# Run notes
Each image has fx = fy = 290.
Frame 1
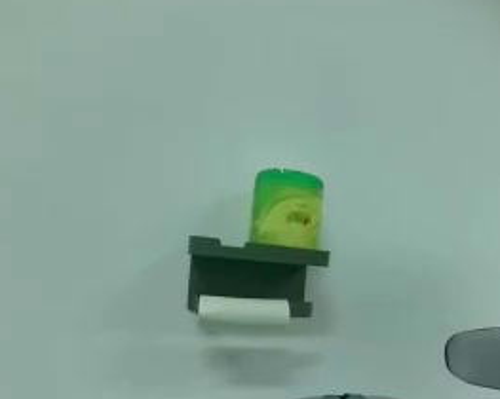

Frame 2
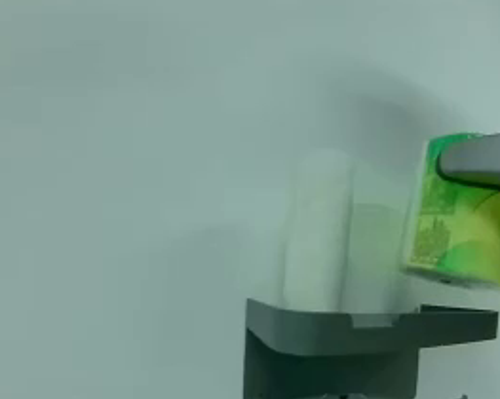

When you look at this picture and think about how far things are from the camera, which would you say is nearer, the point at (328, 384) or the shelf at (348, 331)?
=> shelf at (348, 331)
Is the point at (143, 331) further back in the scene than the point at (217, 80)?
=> no
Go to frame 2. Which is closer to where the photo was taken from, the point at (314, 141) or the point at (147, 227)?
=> point at (147, 227)
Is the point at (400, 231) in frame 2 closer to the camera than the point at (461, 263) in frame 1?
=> yes
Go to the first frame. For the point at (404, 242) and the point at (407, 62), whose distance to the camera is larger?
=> point at (407, 62)
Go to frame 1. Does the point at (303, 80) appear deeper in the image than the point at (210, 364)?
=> yes
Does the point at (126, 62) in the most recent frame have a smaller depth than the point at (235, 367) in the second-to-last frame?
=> yes
